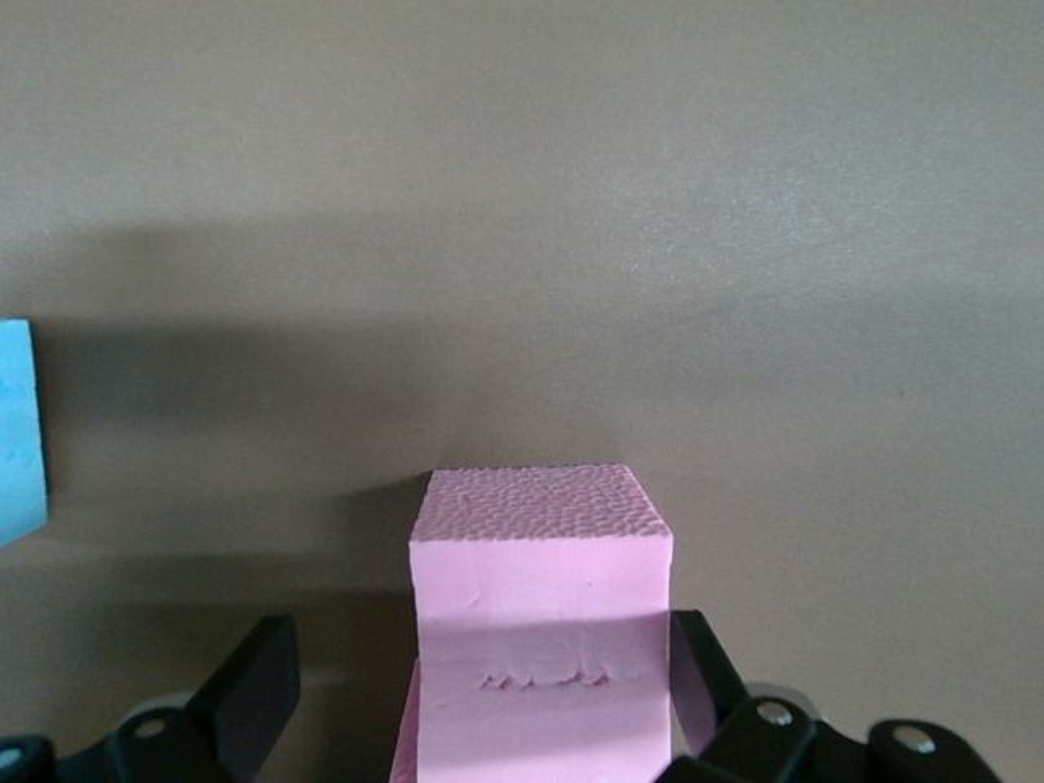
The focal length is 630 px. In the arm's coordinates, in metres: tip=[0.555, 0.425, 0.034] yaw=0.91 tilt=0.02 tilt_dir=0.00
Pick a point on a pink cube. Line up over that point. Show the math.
Pink cube: at (539, 630)
Spot straight below the gripper: (484, 623)
Offset right in the image ≈ 0.013 m
Offset up in the image ≈ 0.010 m
Image right, in the arm's axes = (cos(yaw), sin(yaw)) = (cos(0.91), sin(0.91)) = (0.614, 0.790)
Image up, in the arm's axes = (-sin(yaw), cos(yaw)) = (-0.790, 0.614)
Move = offset right × image right + offset up × image up = 0.013 × (0.614, 0.790) + 0.010 × (-0.790, 0.614) = (0.000, 0.016) m
New position = tip + move = (0.555, 0.425) + (0.000, 0.016) = (0.555, 0.441) m
Distance to move = √(0.000² + 0.016²) = 0.016 m
Already lined up (within 0.02 m)? 0.016 < 0.02, so yes
